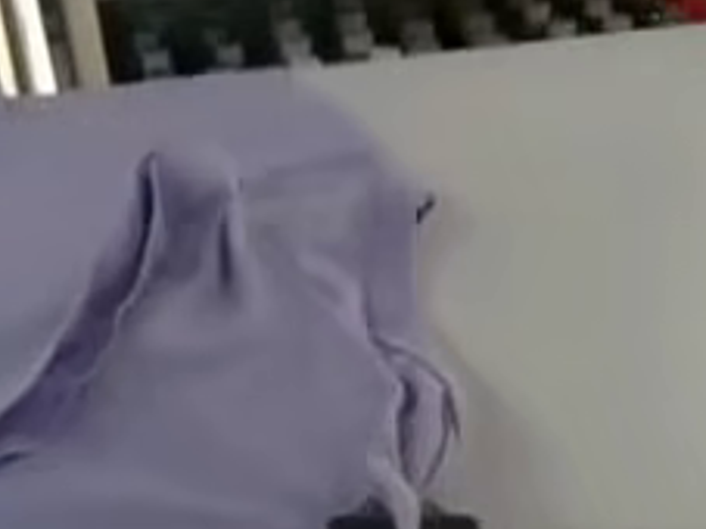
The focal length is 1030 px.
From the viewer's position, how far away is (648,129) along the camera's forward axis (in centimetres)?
41.6

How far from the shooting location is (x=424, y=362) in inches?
11.19

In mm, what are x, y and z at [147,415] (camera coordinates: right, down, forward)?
(-56, 42, 283)

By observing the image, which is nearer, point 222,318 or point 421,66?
point 222,318

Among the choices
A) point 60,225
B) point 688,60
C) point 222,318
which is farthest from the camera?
point 688,60

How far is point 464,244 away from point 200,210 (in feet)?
0.294

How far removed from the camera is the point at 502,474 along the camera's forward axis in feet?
0.831

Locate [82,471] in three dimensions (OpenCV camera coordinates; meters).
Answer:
(-0.071, 0.054, 0.270)

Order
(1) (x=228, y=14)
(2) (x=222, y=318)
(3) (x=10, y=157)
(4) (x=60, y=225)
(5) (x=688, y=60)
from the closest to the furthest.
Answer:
(2) (x=222, y=318)
(4) (x=60, y=225)
(3) (x=10, y=157)
(5) (x=688, y=60)
(1) (x=228, y=14)

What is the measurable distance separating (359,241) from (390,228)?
0.039ft

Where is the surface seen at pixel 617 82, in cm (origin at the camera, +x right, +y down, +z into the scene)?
(11.7, -8.0, 45.8)

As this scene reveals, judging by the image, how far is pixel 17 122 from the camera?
0.441 m

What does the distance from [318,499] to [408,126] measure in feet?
0.686

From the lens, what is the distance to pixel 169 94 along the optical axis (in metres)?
0.462

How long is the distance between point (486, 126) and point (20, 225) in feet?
0.611

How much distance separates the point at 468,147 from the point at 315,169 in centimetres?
6.4

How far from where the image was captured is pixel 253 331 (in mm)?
300

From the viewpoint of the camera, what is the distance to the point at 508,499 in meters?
0.246

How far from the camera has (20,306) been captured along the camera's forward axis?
32.2 centimetres

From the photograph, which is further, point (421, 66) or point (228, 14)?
point (228, 14)

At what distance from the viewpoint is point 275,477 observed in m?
0.263

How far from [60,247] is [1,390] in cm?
8.3

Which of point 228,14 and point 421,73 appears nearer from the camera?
point 421,73
